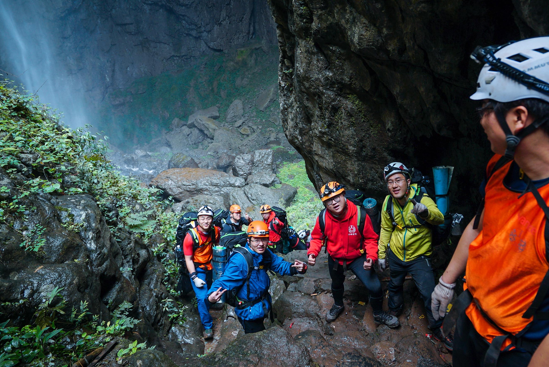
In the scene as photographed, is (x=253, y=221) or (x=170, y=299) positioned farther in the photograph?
(x=170, y=299)

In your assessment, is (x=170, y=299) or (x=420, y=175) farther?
(x=170, y=299)

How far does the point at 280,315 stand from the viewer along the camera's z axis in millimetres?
5579

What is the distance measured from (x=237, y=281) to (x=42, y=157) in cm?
449

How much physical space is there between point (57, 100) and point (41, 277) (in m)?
38.6

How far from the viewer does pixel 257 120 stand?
29074 millimetres

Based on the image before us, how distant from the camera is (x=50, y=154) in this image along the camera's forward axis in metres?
6.75

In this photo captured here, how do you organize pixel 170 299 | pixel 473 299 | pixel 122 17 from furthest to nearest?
pixel 122 17
pixel 170 299
pixel 473 299

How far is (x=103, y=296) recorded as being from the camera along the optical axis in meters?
5.35

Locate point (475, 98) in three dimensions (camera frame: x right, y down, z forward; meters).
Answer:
(1.04, -0.44, 1.53)

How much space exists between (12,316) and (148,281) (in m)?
2.86

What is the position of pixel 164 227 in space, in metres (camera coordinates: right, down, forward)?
(-2.65, 1.05, 8.76)

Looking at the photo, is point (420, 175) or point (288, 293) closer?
point (420, 175)

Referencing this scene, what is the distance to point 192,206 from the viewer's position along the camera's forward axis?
49.4 feet

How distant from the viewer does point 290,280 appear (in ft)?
22.1

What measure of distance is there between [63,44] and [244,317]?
131 ft

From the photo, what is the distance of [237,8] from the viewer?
3325cm

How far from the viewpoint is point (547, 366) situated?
1.38 metres

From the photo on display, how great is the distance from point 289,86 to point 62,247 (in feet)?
16.6

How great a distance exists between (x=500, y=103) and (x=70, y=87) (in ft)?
140

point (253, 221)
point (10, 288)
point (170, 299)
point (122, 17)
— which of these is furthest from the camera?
point (122, 17)

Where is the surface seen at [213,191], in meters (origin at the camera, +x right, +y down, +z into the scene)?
(-2.97, 0.29, 17.46)

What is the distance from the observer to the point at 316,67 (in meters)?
5.74
